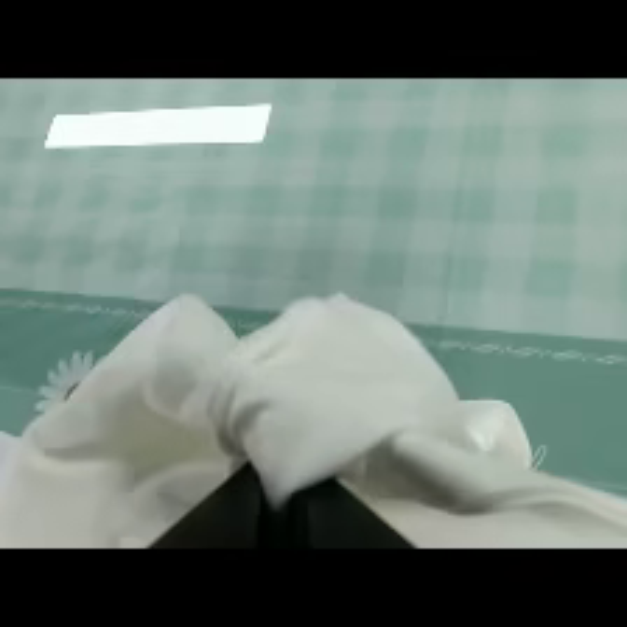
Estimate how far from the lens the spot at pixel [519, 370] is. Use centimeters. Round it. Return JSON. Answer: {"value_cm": 58}
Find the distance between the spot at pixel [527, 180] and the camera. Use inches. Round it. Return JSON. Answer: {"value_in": 25}
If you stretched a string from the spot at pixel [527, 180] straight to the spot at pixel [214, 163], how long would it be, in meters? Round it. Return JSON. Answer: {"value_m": 0.36}
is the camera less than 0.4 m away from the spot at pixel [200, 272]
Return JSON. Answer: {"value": false}
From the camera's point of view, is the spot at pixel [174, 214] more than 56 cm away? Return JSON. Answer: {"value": true}
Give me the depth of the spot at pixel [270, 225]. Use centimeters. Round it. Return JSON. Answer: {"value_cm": 72}
